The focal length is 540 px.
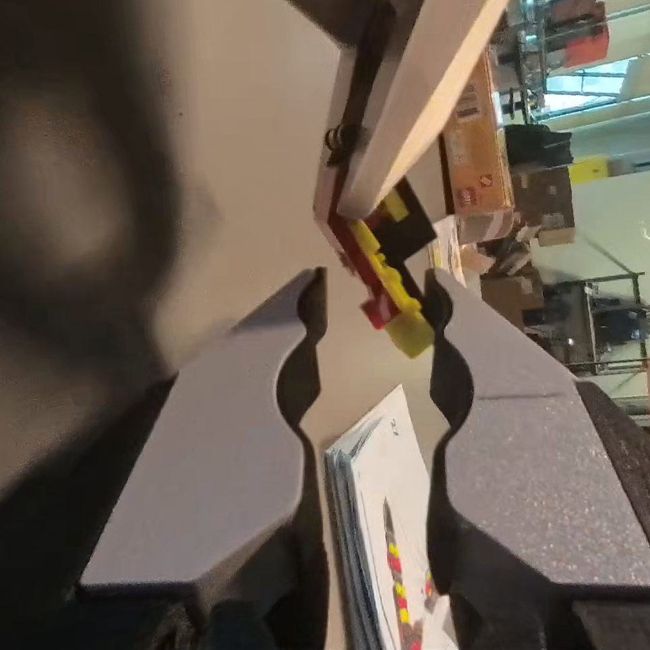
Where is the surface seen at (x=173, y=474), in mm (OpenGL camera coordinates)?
(-21, -21, -81)

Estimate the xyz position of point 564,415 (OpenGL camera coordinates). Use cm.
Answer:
(3.9, -1.5, -8.4)

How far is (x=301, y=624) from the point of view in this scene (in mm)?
165

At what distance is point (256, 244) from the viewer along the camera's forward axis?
6.55 inches

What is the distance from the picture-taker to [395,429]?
26.2cm

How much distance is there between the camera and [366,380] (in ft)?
0.794

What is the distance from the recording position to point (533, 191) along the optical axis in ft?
12.715

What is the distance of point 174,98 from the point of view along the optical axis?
13.8cm

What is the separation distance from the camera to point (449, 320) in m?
0.109

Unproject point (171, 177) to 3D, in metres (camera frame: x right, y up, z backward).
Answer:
(-0.036, 0.035, -0.134)

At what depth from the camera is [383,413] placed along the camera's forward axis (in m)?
0.253

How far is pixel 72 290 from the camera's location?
4.15 inches
